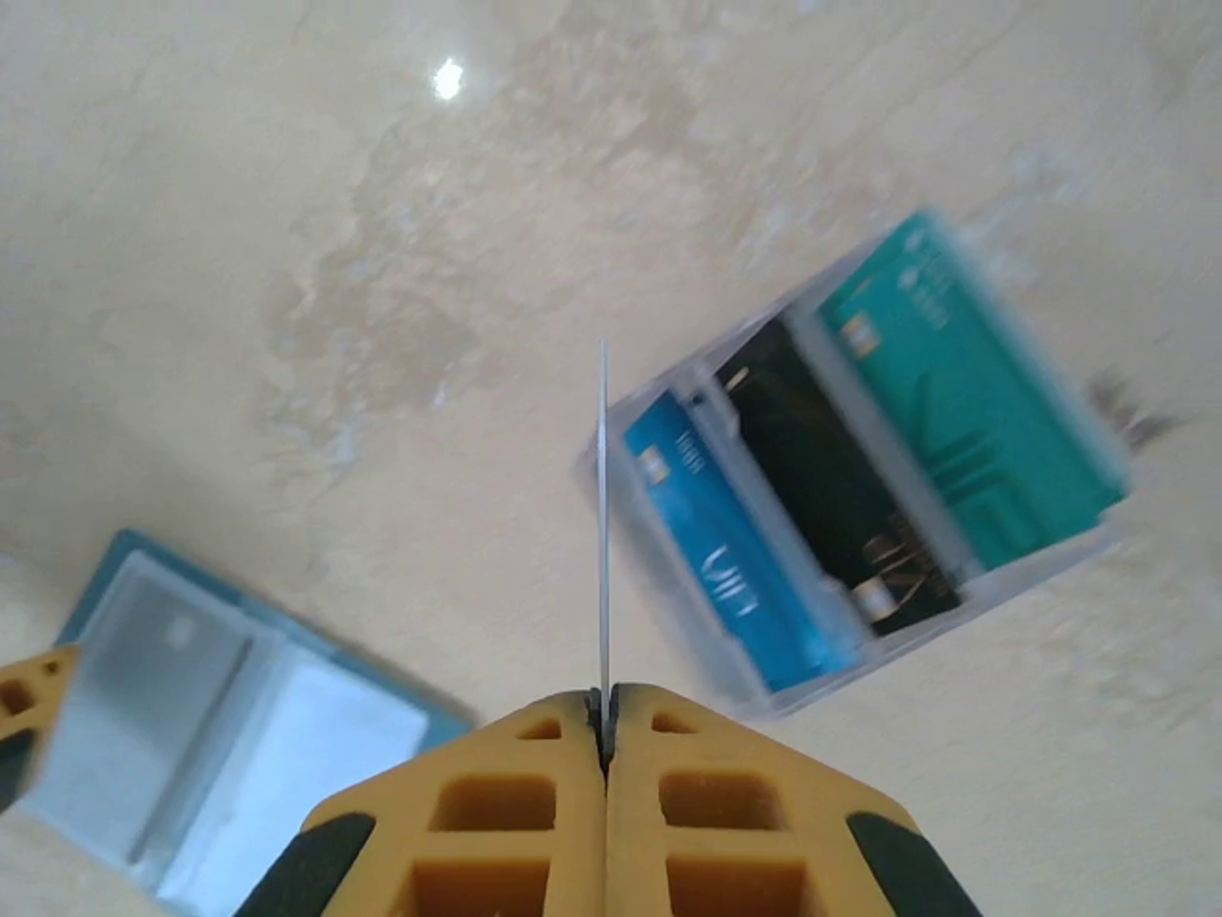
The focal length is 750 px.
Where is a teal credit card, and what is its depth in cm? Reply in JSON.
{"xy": [1024, 469], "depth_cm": 19.6}
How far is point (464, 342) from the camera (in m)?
0.29
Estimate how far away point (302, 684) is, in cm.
26.3
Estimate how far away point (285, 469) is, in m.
0.29
